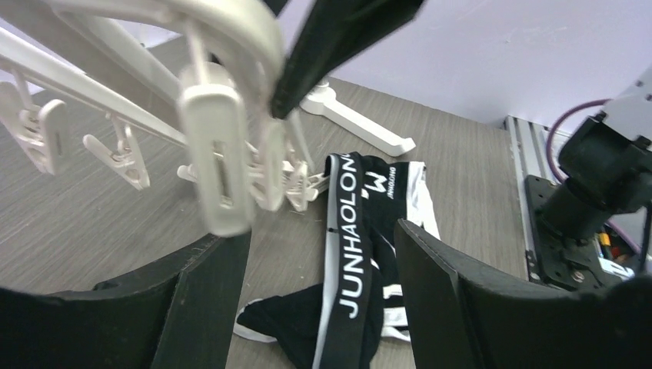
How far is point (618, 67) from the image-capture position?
1.832 ft

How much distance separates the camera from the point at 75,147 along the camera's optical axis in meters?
0.41

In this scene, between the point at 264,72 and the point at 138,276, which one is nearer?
the point at 138,276

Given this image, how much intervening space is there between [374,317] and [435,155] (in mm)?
317

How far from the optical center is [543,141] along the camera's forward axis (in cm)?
60.8

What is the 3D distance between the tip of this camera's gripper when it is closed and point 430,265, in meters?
0.06

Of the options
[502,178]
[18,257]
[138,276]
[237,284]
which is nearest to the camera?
[138,276]

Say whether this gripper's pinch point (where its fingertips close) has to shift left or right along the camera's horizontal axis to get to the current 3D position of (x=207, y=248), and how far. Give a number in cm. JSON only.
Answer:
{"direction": "left", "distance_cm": 3.4}

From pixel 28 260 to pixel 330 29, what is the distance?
13.65 inches

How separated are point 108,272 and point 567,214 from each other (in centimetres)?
49.1

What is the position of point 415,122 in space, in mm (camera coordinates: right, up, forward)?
(159, 113, 586)

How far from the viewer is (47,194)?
1.142ft

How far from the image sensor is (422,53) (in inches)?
25.25

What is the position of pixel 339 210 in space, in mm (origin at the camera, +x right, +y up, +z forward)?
(14, -24, 337)

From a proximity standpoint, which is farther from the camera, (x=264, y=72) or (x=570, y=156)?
(x=570, y=156)

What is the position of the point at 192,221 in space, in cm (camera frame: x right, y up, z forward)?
(-14.2, -3.7, 35.3)

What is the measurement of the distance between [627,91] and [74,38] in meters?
0.43

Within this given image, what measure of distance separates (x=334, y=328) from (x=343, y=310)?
0.02 metres

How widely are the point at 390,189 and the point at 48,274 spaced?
0.36 m

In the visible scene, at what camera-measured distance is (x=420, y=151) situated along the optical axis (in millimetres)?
521

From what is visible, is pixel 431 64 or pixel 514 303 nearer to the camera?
pixel 514 303

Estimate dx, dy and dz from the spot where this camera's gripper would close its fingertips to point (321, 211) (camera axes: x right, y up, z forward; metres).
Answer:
(-0.002, -0.011, 0.243)

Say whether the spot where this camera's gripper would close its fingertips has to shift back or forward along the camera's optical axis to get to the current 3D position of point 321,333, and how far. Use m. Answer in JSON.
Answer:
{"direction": "forward", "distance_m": 0.118}

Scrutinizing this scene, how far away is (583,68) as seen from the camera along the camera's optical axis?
0.57m

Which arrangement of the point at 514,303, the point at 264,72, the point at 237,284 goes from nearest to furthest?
the point at 514,303
the point at 264,72
the point at 237,284

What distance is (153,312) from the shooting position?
0.216 feet

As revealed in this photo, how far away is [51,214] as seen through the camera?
332 millimetres
